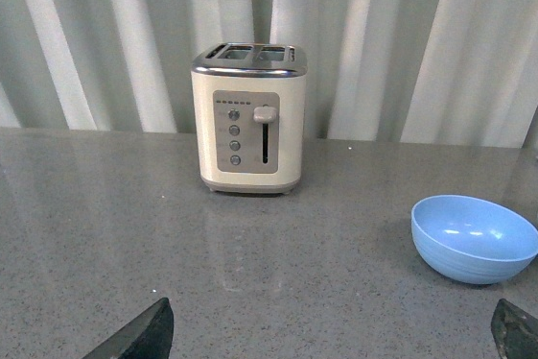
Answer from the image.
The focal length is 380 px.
Does the blue bowl at (476, 241) lie closer than 8 inches to the tips of the claw? No
